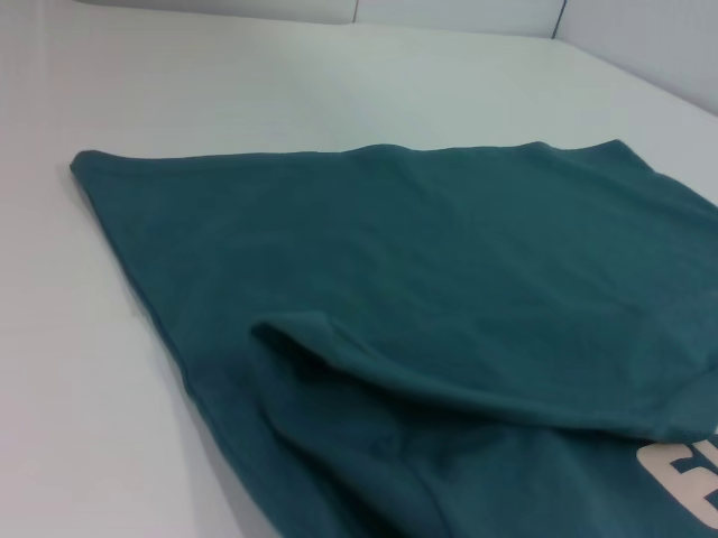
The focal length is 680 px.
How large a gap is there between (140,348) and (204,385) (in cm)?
4.0

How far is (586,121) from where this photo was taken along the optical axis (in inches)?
30.76

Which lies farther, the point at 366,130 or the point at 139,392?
the point at 366,130

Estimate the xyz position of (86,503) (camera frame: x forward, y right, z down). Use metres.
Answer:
(0.250, -0.096, 0.084)

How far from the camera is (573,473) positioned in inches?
12.10

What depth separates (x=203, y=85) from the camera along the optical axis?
0.635 meters

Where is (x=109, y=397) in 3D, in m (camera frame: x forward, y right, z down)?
(0.293, -0.103, 0.053)

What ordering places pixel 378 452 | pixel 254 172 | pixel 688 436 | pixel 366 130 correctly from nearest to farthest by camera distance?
pixel 378 452 < pixel 688 436 < pixel 254 172 < pixel 366 130

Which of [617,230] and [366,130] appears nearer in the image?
[617,230]

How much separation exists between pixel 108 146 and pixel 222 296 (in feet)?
0.634

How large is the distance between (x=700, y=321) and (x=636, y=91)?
601 millimetres

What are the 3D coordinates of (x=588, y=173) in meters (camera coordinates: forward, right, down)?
(0.624, 0.214, -0.091)

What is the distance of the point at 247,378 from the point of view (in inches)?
12.38

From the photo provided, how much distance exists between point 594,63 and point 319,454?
0.938 metres

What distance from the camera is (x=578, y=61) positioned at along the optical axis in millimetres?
1038

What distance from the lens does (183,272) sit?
14.86 inches

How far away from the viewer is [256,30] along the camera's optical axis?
0.828 meters

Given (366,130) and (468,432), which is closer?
(468,432)

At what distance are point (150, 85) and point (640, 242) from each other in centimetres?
43.0

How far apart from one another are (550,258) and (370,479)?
257 millimetres

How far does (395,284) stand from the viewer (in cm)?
41.0

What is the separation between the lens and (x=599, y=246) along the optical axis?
510 millimetres

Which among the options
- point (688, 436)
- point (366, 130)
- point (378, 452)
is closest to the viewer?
point (378, 452)
